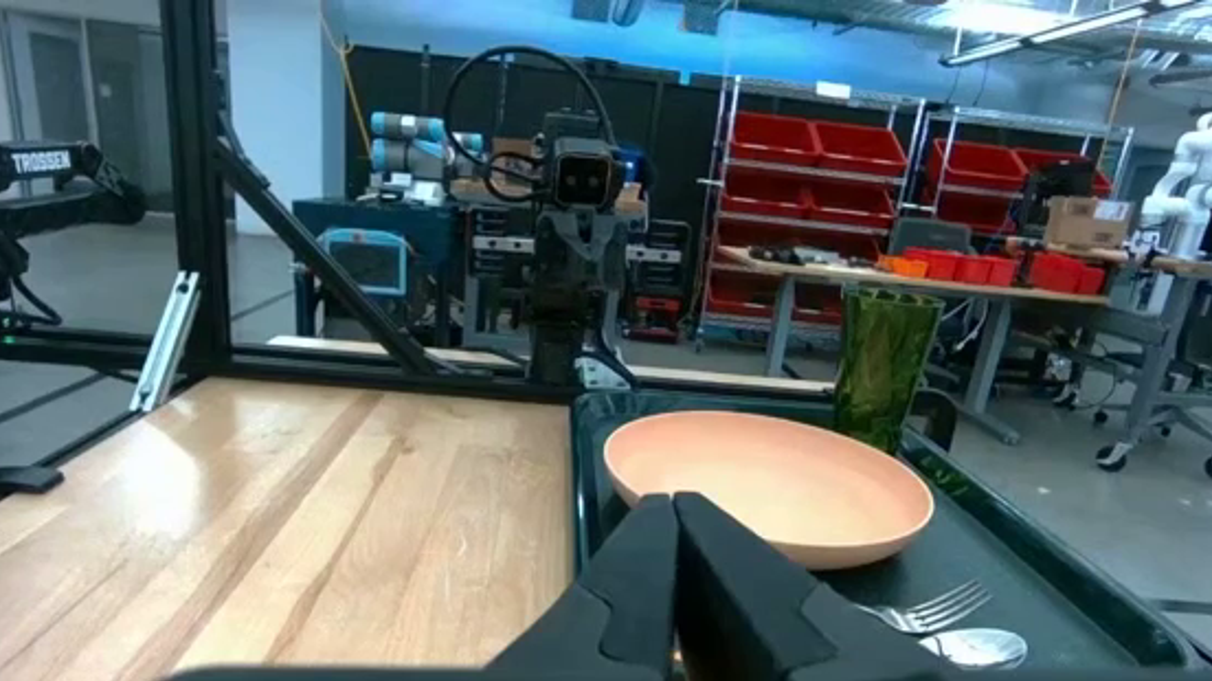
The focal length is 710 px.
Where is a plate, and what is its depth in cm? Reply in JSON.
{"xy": [811, 486], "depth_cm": 56.9}
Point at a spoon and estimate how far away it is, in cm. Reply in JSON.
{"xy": [982, 649], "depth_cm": 37.9}
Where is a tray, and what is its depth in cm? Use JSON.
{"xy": [1090, 627], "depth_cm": 42.5}
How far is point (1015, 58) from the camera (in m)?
4.62
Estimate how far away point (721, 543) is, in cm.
8.5
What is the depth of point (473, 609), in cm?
38.4
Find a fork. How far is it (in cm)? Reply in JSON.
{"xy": [925, 618], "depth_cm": 41.8}
